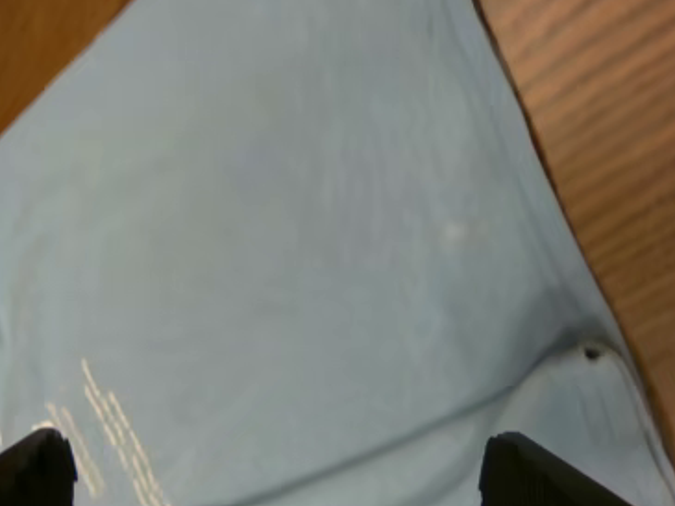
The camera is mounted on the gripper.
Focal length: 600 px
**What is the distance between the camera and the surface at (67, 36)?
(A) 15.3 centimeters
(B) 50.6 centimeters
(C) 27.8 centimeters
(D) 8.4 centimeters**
C

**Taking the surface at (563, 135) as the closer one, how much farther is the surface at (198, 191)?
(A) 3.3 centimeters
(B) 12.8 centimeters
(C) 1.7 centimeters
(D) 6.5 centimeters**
D

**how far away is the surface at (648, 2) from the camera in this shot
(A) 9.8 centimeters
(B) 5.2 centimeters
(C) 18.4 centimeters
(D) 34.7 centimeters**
C

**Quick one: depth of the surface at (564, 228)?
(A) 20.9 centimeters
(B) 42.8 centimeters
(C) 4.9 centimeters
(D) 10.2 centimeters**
A

